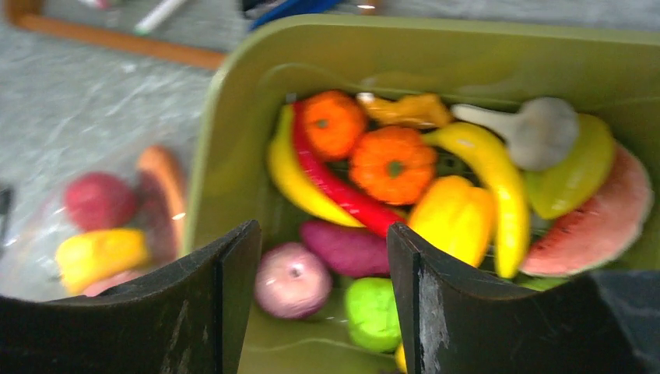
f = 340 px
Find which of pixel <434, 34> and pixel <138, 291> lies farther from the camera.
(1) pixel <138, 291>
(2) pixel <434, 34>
2
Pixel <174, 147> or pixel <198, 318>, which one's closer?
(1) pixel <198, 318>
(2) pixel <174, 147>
1
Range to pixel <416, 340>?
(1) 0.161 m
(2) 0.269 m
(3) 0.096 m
3
